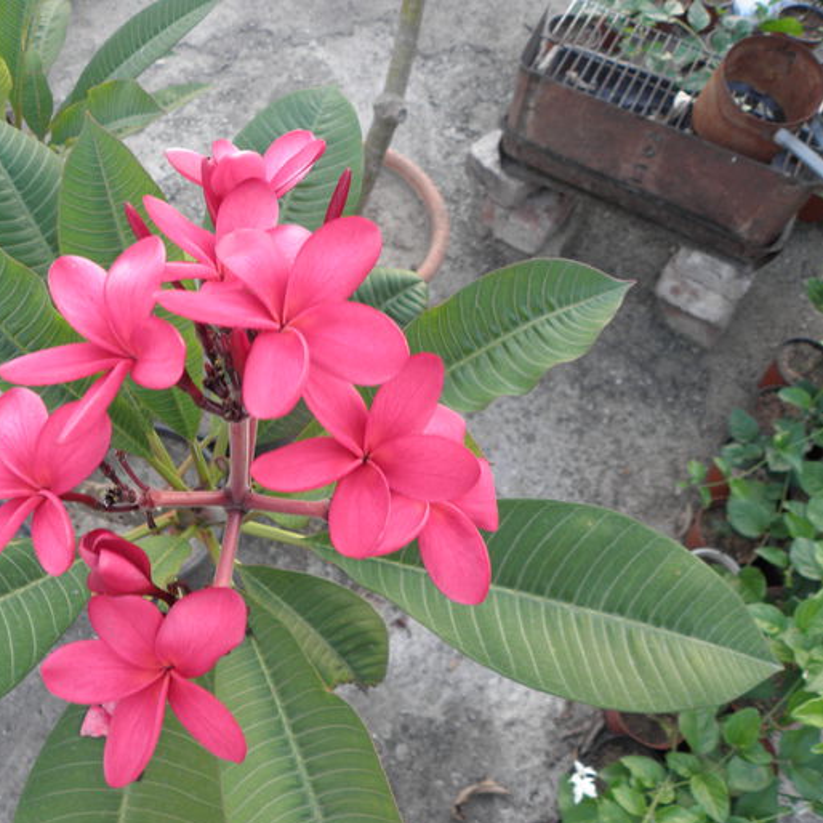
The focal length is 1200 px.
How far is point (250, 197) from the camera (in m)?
0.539
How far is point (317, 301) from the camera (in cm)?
50.5
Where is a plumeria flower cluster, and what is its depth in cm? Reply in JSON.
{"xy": [245, 385], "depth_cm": 48.7}
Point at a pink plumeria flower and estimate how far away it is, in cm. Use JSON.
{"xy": [396, 476], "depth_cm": 52.0}
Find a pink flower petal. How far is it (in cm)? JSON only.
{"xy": [58, 365], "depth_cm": 51.4}
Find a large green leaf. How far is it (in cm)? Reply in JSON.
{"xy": [588, 612], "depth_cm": 70.8}
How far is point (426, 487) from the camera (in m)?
0.514
